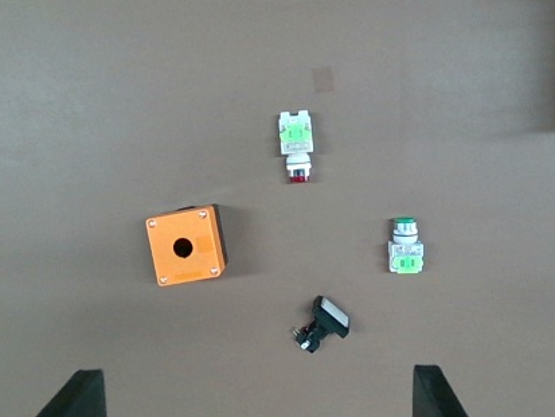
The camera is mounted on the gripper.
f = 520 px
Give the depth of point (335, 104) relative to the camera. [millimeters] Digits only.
617

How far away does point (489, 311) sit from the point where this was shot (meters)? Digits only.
0.64

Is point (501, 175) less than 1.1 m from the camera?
Yes.

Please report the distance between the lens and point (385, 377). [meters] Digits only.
0.65

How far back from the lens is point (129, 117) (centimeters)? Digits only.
63

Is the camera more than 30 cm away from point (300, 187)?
Yes.

